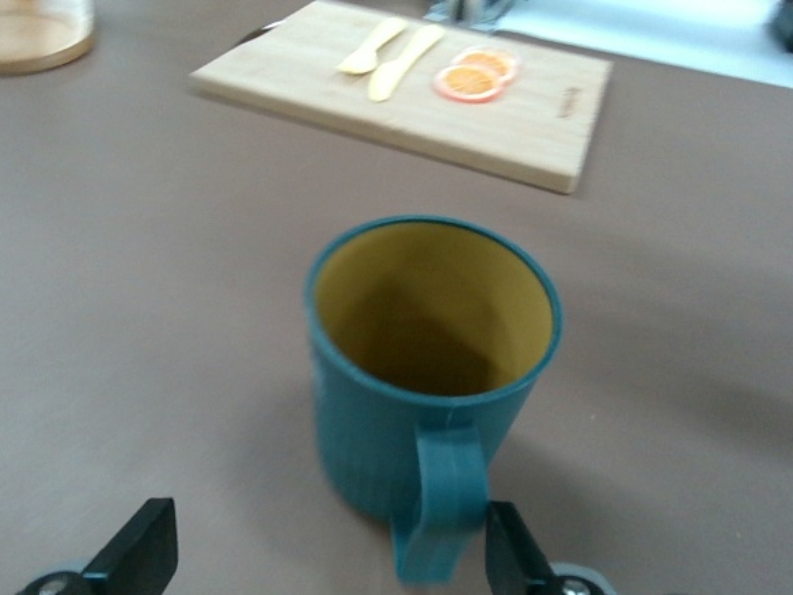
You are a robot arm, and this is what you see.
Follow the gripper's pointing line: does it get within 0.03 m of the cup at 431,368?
No.
